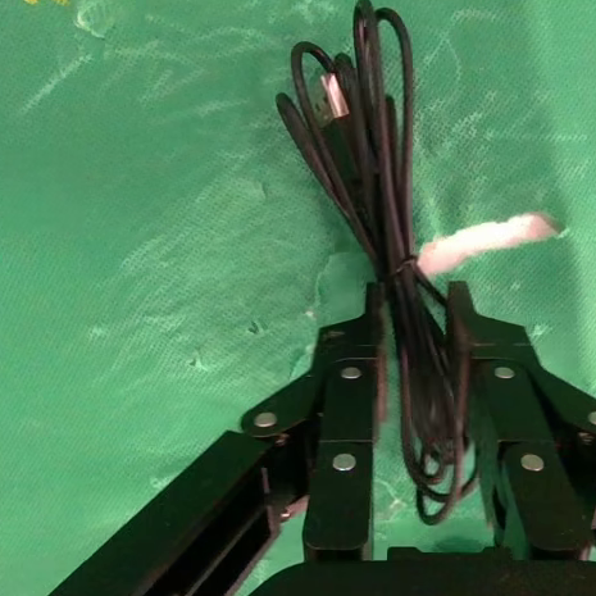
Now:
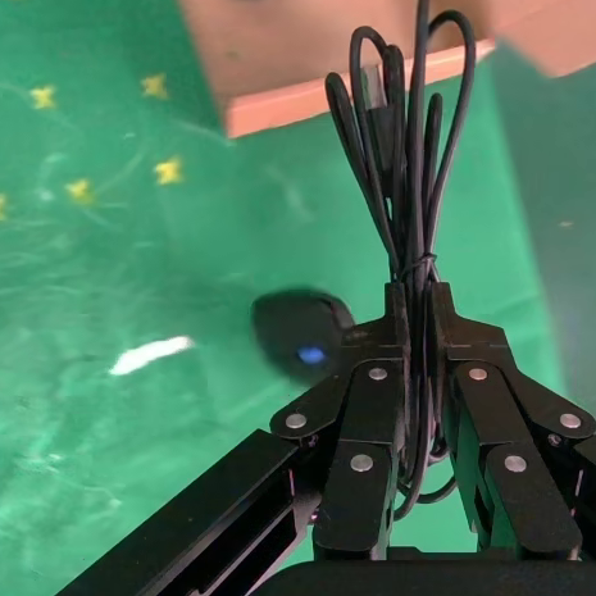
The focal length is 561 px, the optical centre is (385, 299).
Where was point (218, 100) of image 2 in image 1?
out of view
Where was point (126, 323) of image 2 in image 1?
[446, 175]
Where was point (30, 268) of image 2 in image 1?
[262, 50]
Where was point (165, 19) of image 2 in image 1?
out of view
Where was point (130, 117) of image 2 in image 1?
out of view
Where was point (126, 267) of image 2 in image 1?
[449, 49]
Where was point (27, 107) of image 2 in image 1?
out of view
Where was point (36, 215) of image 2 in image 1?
out of view
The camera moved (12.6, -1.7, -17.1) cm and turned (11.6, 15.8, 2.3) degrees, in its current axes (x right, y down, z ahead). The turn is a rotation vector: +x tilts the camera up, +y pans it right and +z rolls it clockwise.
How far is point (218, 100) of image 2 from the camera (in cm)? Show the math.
In image 1: out of view, so can't triangulate
Depth ≈ 35.4 cm
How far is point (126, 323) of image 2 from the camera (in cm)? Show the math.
In image 1: (446, 175)
Lens distortion: small
With the camera's turn undone = (446, 175) rotated by (-11.6, -15.8, -2.3) degrees = (287, 291)
Parallax in x = 287 - 126 = 161 px
Pixels from centre = 287 - 385 = -98 px
Depth = (focal length × move right - pixels from centre × move ahead) / parallax = (561 × 12.6 - (-98) × (-17.1)) / 161 = (7068.6 - 1675.8) / 161 = 5392.8 / 161 = 33.5 cm
